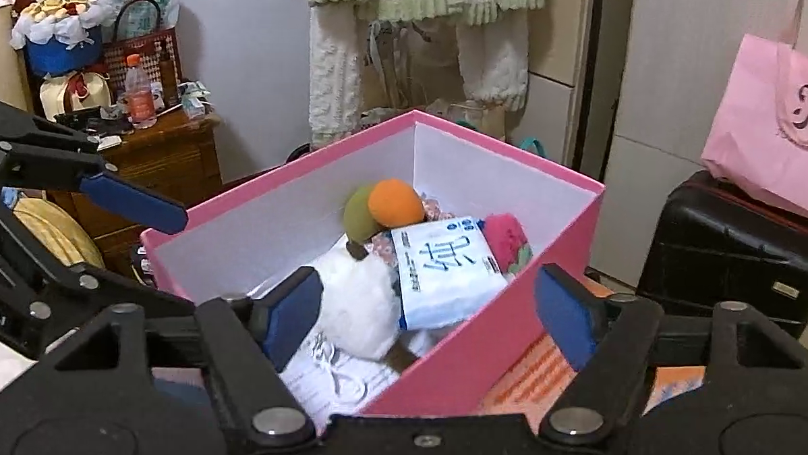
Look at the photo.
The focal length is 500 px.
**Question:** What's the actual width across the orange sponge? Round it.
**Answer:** Approximately 0.04 m.

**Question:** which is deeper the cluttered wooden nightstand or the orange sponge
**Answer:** The cluttered wooden nightstand.

